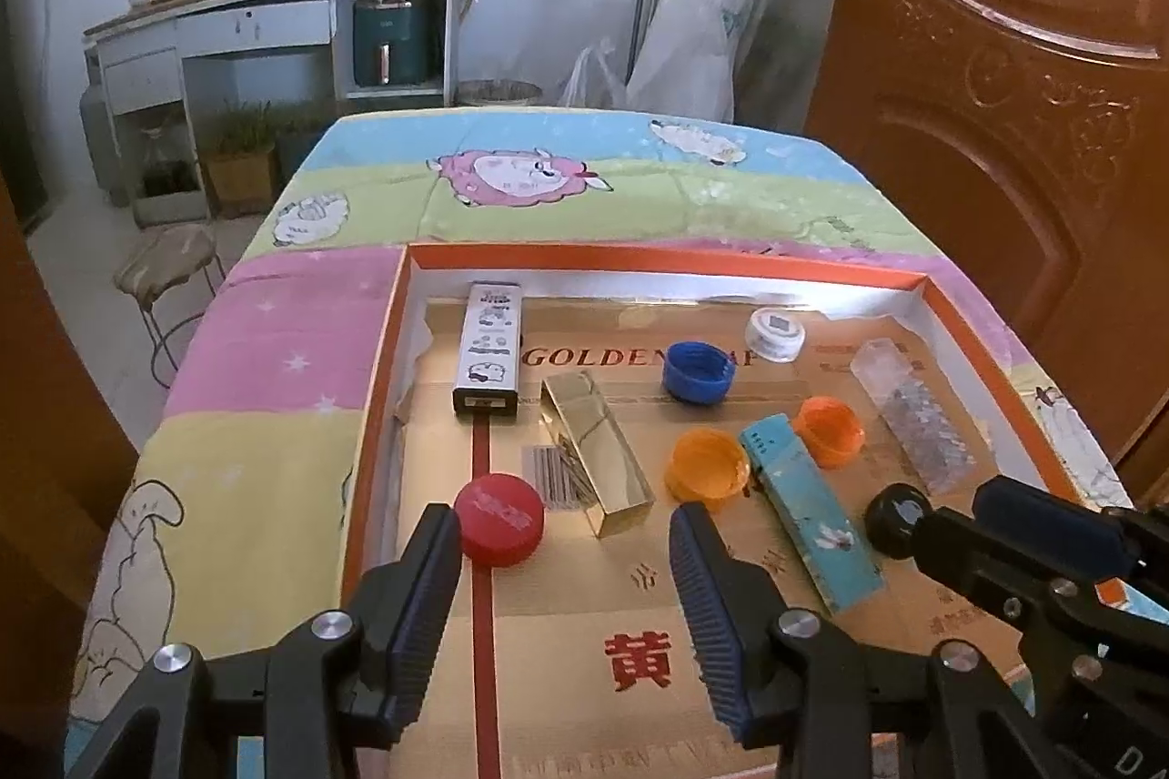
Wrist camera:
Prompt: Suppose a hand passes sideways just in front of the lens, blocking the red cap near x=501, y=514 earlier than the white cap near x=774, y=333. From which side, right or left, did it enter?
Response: left

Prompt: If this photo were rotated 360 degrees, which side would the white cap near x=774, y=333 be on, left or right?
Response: right

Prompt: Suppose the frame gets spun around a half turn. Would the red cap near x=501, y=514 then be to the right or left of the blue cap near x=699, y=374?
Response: right

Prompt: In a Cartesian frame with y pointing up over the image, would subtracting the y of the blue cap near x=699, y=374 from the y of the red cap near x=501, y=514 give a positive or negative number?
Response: negative

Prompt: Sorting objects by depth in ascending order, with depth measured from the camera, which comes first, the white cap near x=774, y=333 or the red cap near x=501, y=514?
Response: the red cap

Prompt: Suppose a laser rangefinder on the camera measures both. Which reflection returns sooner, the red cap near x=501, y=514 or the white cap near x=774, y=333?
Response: the red cap

